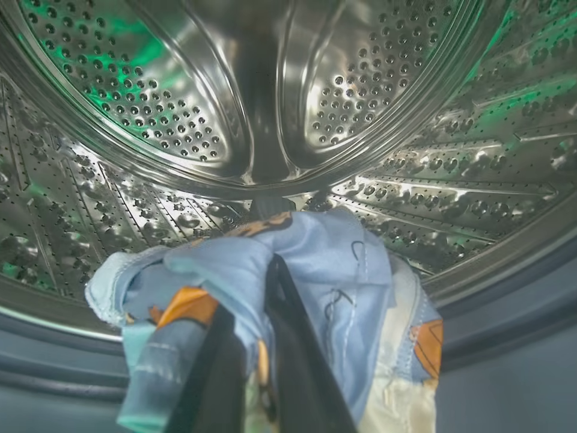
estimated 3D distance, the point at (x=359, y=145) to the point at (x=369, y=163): 2.5 cm.
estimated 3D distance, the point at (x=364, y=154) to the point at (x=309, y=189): 7.8 cm.
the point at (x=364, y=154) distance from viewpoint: 36.2 cm.
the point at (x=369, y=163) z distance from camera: 35.9 cm.
